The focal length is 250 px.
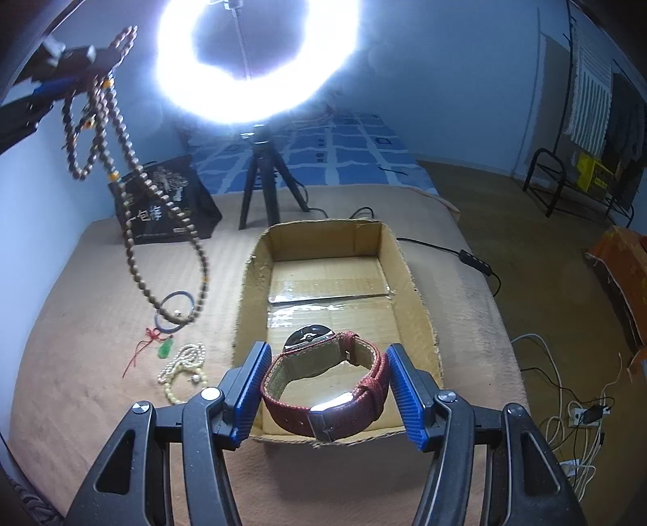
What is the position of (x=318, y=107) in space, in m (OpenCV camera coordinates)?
(-0.033, -0.729, 0.861)

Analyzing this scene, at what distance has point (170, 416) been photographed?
0.064m

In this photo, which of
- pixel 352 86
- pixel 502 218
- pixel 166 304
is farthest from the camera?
pixel 352 86

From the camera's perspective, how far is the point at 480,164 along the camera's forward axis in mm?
1440

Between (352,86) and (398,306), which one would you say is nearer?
(398,306)

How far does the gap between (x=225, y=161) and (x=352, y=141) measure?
45.9 cm

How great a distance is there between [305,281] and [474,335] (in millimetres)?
236

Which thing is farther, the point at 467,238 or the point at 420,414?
the point at 467,238

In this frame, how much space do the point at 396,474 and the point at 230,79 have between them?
0.489 meters

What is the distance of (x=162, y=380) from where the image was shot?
23.9cm

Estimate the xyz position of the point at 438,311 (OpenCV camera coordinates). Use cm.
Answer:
(14.6, 4.0, 30.0)

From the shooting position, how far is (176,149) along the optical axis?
920mm

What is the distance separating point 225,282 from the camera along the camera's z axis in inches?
13.67

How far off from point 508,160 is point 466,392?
1969 mm

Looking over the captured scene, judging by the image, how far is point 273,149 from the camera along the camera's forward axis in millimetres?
321

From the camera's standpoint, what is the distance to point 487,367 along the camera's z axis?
0.242 metres

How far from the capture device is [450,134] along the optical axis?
51.96 inches

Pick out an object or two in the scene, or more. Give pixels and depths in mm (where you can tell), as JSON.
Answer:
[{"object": "beads", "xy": [133, 226], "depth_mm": 407}, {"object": "switch", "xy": [473, 259], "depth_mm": 362}, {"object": "dark bangle", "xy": [176, 310]}, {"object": "small tripod", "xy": [270, 185], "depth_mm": 337}, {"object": "power strip", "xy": [578, 412]}, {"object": "red-strapped watch", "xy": [323, 380]}]
